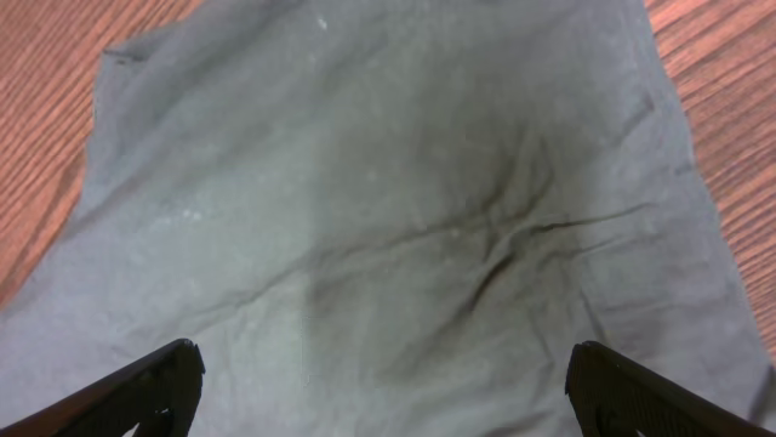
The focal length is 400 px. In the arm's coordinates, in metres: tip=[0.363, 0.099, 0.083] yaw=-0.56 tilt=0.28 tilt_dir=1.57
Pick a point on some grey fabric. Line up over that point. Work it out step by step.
Grey fabric: pixel (397, 206)
Spot straight below the gripper: (415, 255)
Error right in the image ≈ -0.009 m
Error up in the image ≈ 0.022 m
Image right, in the arm's axes = (cos(yaw), sin(yaw)) = (cos(-0.56), sin(-0.56)) = (0.847, -0.531)
Image up, in the arm's axes = (-sin(yaw), cos(yaw)) = (0.531, 0.847)
Move = error right × image right + error up × image up = -0.009 × (0.847, -0.531) + 0.022 × (0.531, 0.847) = (0.004, 0.023) m
New position = tip + move = (0.363, 0.099) + (0.004, 0.023) = (0.367, 0.122) m
Length of the move = √(0.004² + 0.023²) = 0.023 m
Lined up before moving (within 0.02 m)? 0.023 ≥ 0.02, so no
